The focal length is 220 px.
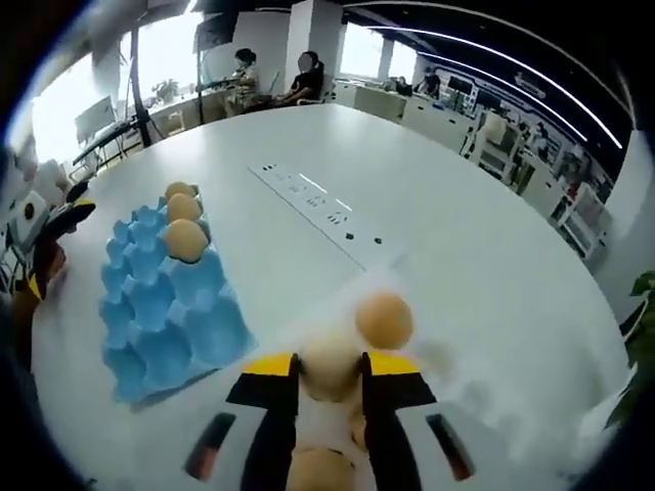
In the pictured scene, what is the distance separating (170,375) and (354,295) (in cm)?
15.2

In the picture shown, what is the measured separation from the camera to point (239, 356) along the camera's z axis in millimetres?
119

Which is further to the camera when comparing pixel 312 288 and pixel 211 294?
pixel 312 288

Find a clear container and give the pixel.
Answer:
(461, 394)

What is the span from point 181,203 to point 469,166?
0.700 m

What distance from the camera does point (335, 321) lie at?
0.471 feet

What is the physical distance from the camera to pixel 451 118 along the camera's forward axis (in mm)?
1616

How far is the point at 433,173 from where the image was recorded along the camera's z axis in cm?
41.1

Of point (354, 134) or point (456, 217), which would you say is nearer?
point (456, 217)

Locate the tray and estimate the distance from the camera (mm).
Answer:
[164,312], 133 mm

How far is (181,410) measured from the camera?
0.084 m

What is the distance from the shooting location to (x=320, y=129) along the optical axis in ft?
1.690

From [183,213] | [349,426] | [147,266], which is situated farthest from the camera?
[183,213]

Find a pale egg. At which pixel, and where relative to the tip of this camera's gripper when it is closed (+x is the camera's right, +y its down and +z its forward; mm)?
(330,364), offset (-11, 1, -27)

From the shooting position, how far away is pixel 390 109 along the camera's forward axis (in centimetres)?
236.2

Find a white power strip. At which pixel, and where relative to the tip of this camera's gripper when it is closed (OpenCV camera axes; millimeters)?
(319, 217), offset (-24, -100, 134)

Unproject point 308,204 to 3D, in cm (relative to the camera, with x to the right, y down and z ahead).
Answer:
(-2.9, -6.6, 27.7)

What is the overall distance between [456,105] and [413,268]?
18.332ft

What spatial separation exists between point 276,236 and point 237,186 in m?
0.130

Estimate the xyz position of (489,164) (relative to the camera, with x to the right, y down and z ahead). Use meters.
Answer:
(1.394, -0.788, 1.387)

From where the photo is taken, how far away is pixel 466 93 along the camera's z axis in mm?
3195
